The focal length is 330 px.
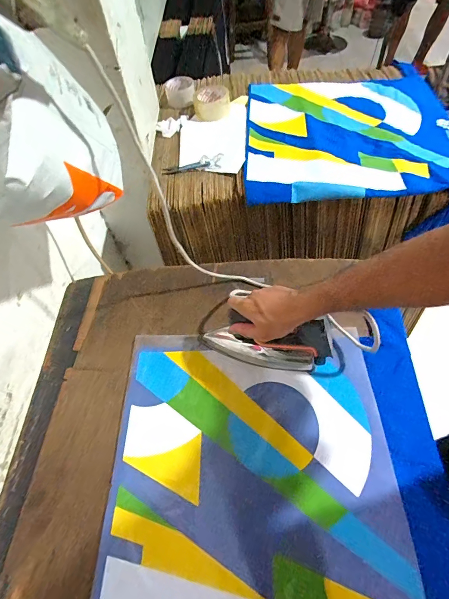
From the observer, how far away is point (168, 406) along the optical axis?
55.6 cm

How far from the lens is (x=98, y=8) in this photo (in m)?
0.55

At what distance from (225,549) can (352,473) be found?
0.673ft

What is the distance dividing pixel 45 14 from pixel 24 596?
64.1 cm

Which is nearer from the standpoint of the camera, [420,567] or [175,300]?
[420,567]

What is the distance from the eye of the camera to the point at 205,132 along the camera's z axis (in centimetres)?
88.9

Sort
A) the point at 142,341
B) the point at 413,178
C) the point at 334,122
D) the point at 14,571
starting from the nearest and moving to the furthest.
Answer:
the point at 14,571 < the point at 142,341 < the point at 413,178 < the point at 334,122

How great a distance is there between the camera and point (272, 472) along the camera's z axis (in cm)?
49.0

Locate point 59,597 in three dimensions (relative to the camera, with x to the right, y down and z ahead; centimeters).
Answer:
(-21.5, 38.7, 43.0)

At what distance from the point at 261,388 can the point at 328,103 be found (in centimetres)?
84.2

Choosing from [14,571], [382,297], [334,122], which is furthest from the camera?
[334,122]

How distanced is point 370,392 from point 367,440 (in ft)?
0.26

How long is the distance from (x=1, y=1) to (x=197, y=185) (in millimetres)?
566

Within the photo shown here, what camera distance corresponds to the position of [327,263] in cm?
66.1

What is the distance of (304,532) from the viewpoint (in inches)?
17.66

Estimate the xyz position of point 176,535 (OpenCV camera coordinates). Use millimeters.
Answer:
(-66, 326, 457)

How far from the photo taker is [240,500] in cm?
47.6

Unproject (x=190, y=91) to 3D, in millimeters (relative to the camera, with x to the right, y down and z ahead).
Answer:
(-101, -612, 973)

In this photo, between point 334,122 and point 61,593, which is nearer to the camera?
point 61,593

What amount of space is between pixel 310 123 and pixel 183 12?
189.4 centimetres

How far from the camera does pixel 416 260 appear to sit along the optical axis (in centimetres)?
36.8

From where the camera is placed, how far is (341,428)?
1.678 feet

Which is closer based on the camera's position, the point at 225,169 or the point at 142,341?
the point at 142,341
